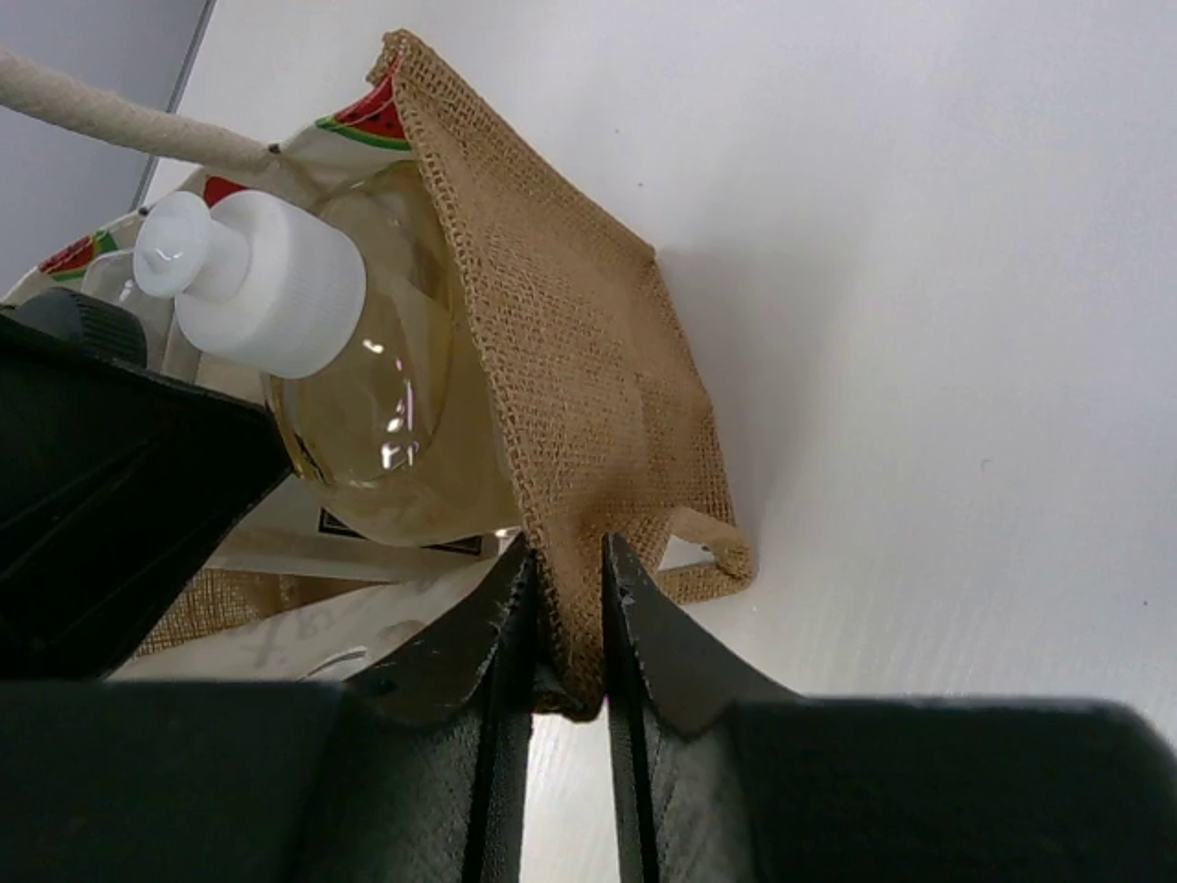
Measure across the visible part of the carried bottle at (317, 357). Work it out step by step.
Real size ~ 6.9 cm
Opposite edges: (276, 199), (364, 533)
Size in pixels = sqrt((364 - 276)**2 + (533 - 199)**2) = 345 px
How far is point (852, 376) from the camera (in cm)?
24.9
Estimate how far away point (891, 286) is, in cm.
24.9
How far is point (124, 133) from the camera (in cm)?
13.4
